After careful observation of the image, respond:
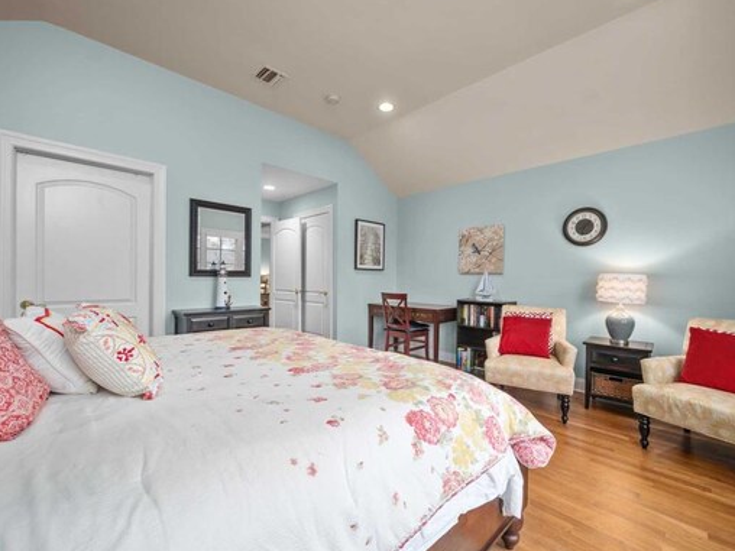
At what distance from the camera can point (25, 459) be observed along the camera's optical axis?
728mm

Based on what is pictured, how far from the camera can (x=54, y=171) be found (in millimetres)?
2634

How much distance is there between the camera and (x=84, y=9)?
7.76 feet

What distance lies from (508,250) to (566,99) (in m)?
1.62

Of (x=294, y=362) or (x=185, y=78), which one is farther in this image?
(x=185, y=78)

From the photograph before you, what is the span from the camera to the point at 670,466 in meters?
1.99

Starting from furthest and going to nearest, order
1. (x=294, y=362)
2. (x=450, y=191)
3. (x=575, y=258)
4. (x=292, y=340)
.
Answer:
(x=450, y=191)
(x=575, y=258)
(x=292, y=340)
(x=294, y=362)

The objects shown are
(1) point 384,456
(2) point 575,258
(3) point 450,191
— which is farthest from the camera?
(3) point 450,191

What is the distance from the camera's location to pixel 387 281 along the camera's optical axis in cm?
496

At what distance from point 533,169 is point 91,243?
13.3ft

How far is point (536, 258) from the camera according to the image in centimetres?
369

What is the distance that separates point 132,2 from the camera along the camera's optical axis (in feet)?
7.49

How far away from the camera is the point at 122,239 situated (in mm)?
2915

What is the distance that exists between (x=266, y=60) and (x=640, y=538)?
370 centimetres

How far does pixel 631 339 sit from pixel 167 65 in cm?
461

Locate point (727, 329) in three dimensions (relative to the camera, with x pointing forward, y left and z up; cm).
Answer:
(228, -248, -37)

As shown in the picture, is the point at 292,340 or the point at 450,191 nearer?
the point at 292,340

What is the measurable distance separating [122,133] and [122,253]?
36.7 inches

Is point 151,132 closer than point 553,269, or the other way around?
point 151,132

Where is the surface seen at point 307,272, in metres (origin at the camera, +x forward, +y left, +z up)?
(4.86, 0.79, 0.04)

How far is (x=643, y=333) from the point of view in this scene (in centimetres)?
296

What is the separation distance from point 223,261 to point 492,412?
2862mm

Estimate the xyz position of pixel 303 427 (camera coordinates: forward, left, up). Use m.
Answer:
(0.87, 0.15, -0.37)
